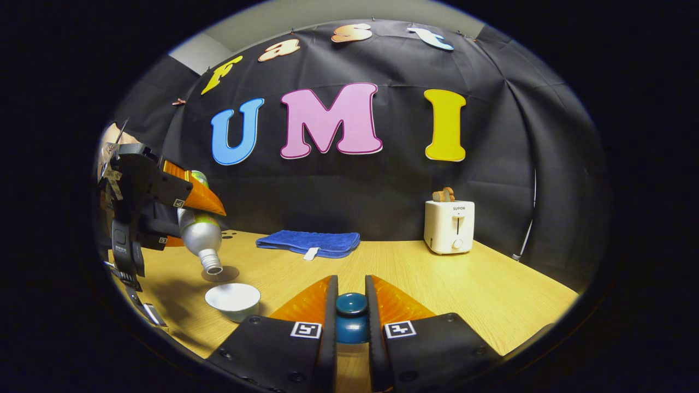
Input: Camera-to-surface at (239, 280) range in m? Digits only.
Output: 0.286
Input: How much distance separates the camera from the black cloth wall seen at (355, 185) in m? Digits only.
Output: 0.620
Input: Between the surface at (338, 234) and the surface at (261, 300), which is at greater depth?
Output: surface at (338, 234)
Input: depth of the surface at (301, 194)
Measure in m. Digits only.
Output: 0.655
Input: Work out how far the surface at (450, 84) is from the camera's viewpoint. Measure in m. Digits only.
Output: 0.444
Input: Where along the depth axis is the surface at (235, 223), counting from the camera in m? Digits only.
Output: 0.737
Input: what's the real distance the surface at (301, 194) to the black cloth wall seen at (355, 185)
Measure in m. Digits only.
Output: 0.213
